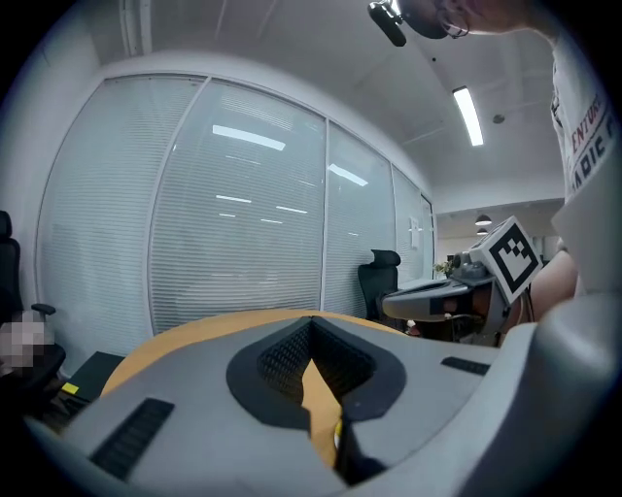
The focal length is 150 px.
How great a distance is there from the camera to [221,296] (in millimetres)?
698

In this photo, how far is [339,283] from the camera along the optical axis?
110.8 centimetres

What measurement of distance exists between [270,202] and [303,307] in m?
0.715

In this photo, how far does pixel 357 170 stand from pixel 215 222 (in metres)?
1.266

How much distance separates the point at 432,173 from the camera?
2.708m

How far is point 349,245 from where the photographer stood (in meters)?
1.175

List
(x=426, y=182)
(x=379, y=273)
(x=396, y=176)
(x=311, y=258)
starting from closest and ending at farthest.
(x=311, y=258)
(x=379, y=273)
(x=396, y=176)
(x=426, y=182)

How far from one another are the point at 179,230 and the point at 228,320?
1.700ft

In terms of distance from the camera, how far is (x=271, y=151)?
85.7 centimetres

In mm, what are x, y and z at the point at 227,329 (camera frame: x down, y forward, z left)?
(352, 524, 347)

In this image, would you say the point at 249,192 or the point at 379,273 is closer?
the point at 249,192

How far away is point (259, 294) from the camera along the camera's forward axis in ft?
2.651

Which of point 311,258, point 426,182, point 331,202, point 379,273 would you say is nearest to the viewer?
point 311,258

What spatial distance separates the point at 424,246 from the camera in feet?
7.220

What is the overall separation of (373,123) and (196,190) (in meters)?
2.194

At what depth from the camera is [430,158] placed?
2431mm

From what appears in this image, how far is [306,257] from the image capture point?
97.3 cm

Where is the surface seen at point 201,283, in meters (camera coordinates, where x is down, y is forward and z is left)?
(0.195, 0.651, 0.564)

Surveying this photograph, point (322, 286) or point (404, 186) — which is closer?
point (322, 286)

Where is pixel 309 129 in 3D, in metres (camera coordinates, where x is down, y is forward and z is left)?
(-0.958, 1.012, 0.004)

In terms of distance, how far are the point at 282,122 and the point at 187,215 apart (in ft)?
3.006

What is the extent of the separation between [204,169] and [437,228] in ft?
14.426
